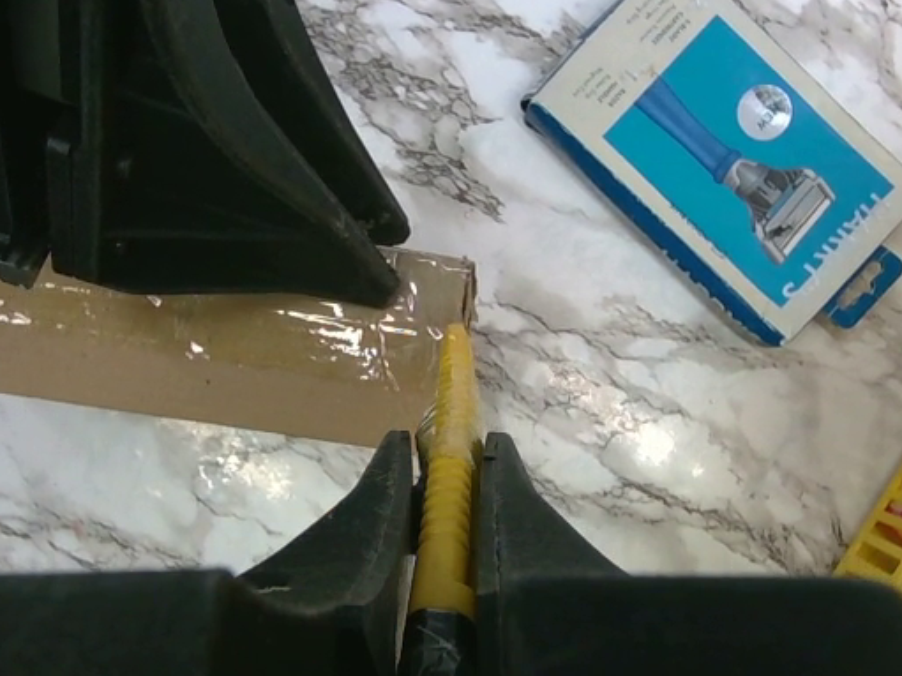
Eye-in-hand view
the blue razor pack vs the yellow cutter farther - the blue razor pack
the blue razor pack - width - 121 millimeters
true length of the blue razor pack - 213 millimeters
